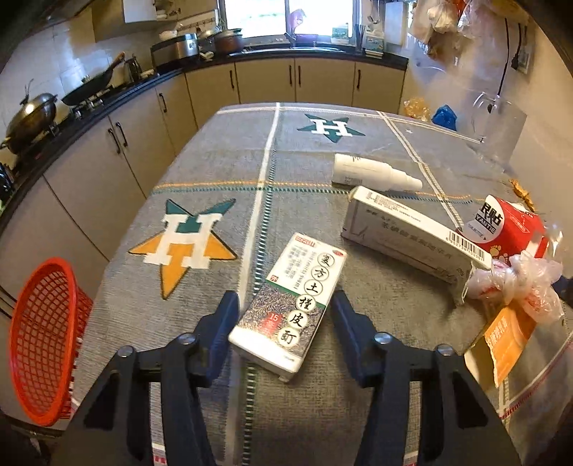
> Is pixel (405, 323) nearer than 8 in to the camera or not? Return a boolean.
true
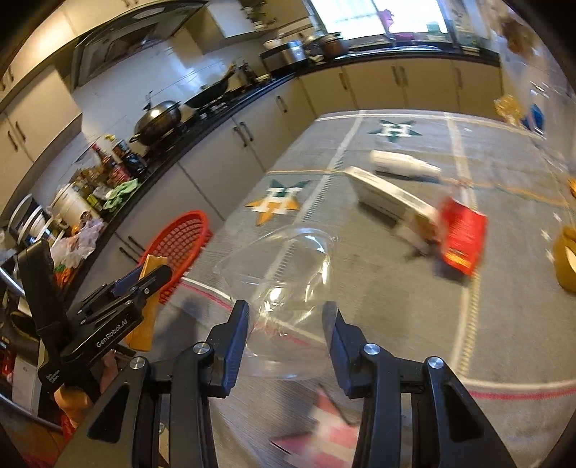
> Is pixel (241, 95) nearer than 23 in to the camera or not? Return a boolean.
false
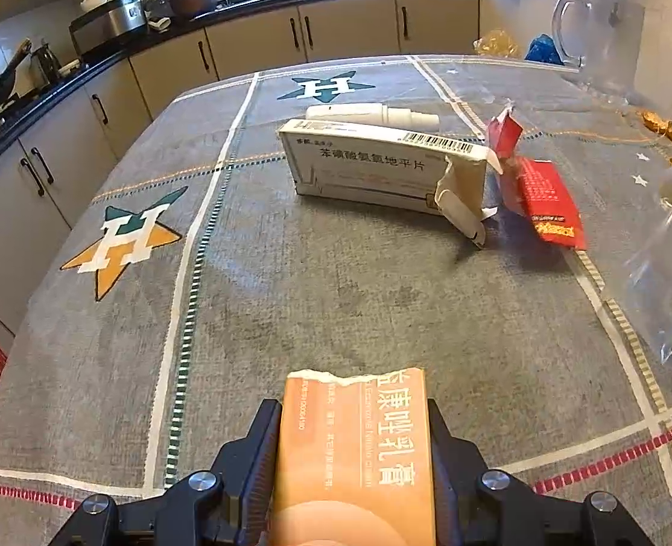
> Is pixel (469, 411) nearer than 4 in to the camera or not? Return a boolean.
false
